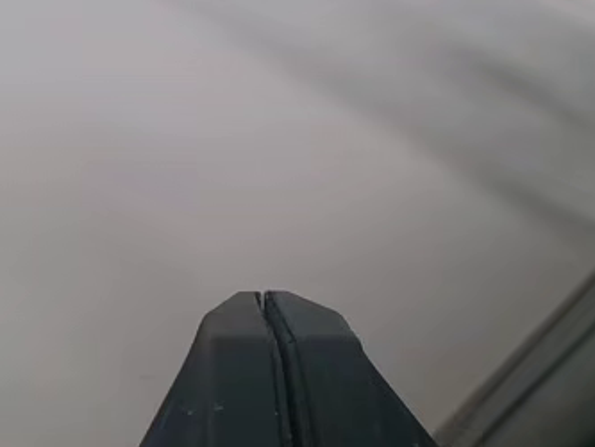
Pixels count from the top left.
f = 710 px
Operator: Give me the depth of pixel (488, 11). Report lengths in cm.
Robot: 34.0 cm.
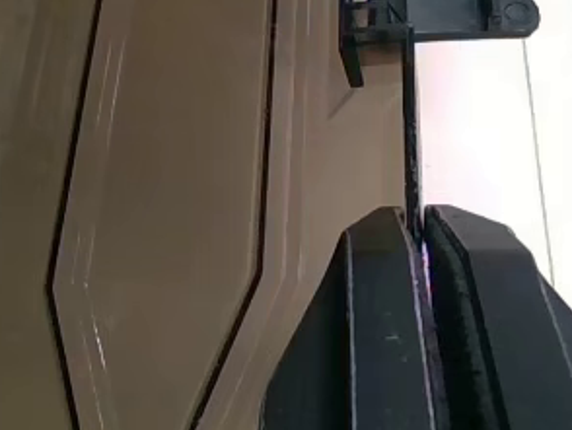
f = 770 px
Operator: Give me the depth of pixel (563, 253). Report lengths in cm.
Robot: 30.0 cm.
